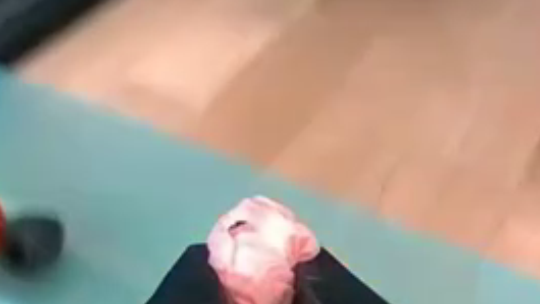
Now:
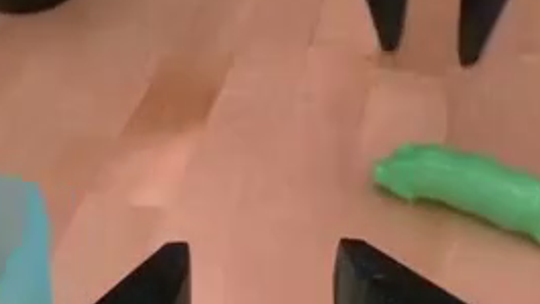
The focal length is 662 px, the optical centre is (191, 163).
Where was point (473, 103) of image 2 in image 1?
out of view
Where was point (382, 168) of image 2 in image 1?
out of view
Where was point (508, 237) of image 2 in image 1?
out of view
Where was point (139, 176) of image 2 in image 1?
out of view
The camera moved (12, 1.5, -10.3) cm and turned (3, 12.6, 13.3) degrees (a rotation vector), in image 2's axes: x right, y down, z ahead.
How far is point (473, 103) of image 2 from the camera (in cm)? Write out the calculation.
In image 1: out of view, so can't triangulate
Estimated depth ≈ 41.2 cm
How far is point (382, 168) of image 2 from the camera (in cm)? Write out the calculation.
In image 1: out of view, so can't triangulate
Estimated depth ≈ 34.7 cm
